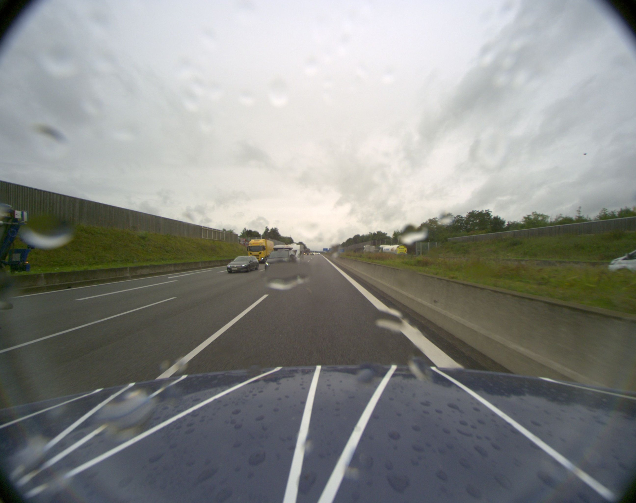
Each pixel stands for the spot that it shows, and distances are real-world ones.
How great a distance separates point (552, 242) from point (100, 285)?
149 feet

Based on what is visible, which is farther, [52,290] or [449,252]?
[449,252]

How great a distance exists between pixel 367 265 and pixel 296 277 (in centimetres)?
497

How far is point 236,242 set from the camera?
60941 millimetres

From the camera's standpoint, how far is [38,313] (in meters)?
7.23

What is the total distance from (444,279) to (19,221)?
1000cm

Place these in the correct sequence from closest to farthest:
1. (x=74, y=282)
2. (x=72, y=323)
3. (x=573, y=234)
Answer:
(x=72, y=323)
(x=74, y=282)
(x=573, y=234)

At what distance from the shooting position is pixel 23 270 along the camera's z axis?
16.2 feet

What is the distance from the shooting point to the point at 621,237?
21.9m

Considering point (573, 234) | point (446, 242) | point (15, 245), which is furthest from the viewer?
point (446, 242)

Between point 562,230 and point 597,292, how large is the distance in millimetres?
37774

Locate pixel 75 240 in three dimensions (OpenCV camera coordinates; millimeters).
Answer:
(-19796, -1089, 18117)

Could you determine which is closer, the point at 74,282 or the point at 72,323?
the point at 72,323

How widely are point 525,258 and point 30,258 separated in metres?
38.7

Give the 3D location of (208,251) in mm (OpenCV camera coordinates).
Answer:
(-18177, -428, 36796)

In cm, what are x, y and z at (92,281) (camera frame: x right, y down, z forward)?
(-1393, 170, 1373)

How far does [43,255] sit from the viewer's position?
508 centimetres

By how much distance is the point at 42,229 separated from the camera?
5.06 meters

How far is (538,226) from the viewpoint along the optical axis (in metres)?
35.7

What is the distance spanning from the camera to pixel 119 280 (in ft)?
50.7

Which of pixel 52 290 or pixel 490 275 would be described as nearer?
pixel 490 275

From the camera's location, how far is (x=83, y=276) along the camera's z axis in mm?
13292

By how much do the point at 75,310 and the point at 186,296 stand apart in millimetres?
3227
